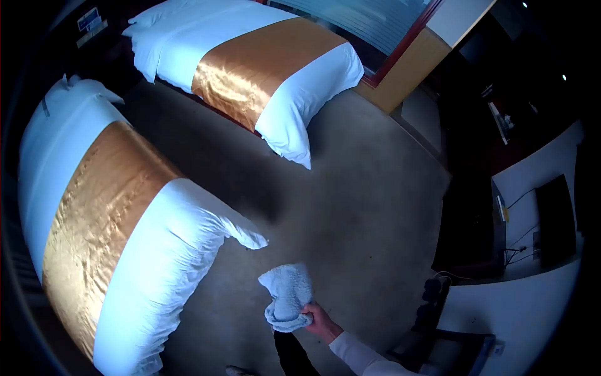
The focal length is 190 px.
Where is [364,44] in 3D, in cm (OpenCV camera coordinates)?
(81.4, -171.0, 171.3)

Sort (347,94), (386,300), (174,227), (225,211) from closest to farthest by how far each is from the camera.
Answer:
(174,227)
(225,211)
(386,300)
(347,94)

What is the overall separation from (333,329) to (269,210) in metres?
0.79

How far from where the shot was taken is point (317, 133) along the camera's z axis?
134.4 centimetres

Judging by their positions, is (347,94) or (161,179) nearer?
(161,179)

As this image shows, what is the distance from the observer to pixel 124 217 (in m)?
0.42

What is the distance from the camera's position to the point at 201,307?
2.767ft

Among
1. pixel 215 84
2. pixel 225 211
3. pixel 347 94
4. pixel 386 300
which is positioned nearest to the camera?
pixel 225 211

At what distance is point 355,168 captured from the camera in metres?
1.38

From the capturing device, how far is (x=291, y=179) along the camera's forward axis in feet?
3.95

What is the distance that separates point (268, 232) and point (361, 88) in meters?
1.56

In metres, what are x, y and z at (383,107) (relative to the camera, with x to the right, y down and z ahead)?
(0.898, -0.820, 1.705)

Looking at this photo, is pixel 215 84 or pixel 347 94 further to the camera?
pixel 347 94

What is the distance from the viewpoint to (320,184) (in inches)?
49.24

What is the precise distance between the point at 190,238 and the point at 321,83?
3.304 feet

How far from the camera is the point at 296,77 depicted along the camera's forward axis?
0.81m

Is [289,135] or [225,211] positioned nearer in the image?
[225,211]

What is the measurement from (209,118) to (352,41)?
1.97 meters

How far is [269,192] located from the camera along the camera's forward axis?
44.46 inches

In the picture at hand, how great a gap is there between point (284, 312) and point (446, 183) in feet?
7.52

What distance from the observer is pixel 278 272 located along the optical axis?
51.0cm

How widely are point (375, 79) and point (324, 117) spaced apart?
715 millimetres

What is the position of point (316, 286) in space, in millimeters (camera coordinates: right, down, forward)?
(121, 580, 1030)
